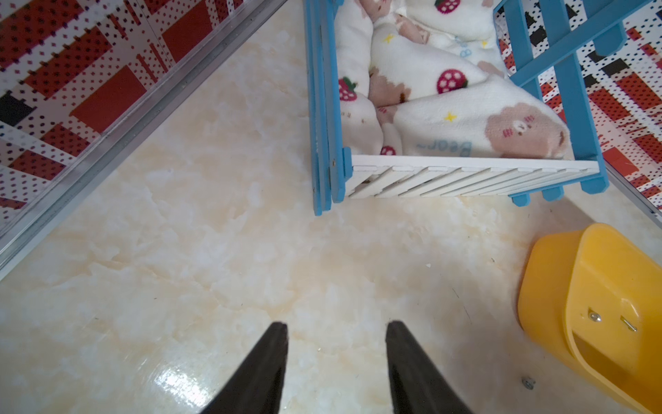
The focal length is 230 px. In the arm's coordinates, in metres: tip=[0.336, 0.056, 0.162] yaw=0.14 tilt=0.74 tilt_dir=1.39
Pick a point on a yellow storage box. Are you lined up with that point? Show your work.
Yellow storage box: at (589, 304)
Where the gripper would land if lowered straight down: (292, 291)
Gap right in the image: about 0.426 m
Gap up in the image: about -0.031 m
Image right, in the arm's axes = (cos(yaw), sin(yaw)) = (cos(0.14), sin(0.14)) = (0.990, 0.140)
Image up, in the arm's axes = (-sin(yaw), cos(yaw)) = (-0.140, 0.990)
Move = gap right * image right + gap up * image up = 0.426 * (0.990, 0.140) + (-0.031) * (-0.140, 0.990) = (0.426, 0.029) m
Target = tip + move = (0.336, 0.056) + (0.426, 0.029) = (0.762, 0.085) m
Distance to move = sqrt(0.426^2 + 0.029^2) = 0.427 m
Lined up (within 0.02 m)? 0.427 >= 0.02, so no
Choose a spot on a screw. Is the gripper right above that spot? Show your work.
Screw: at (527, 381)
Where the gripper would land if lowered straight down: (292, 291)
Gap right in the image: about 0.295 m
Gap up in the image: about -0.111 m
Image right, in the arm's axes = (cos(yaw), sin(yaw)) = (cos(0.14), sin(0.14)) = (0.990, 0.140)
Image up, in the arm's axes = (-sin(yaw), cos(yaw)) = (-0.140, 0.990)
Move = gap right * image right + gap up * image up = 0.295 * (0.990, 0.140) + (-0.111) * (-0.140, 0.990) = (0.308, -0.069) m
Target = tip + move = (0.336, 0.056) + (0.308, -0.069) = (0.644, -0.013) m
Distance to move = sqrt(0.308^2 + (-0.069)^2) = 0.316 m
Lined up (within 0.02 m)? 0.316 >= 0.02, so no
